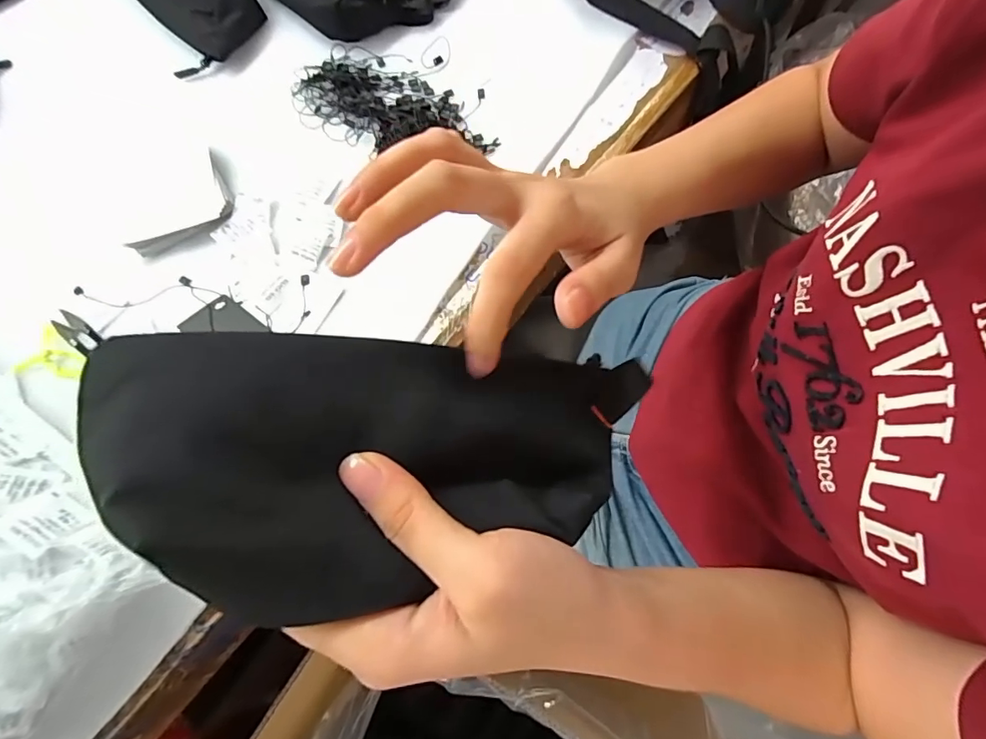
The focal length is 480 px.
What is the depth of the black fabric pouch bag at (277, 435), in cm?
17.9
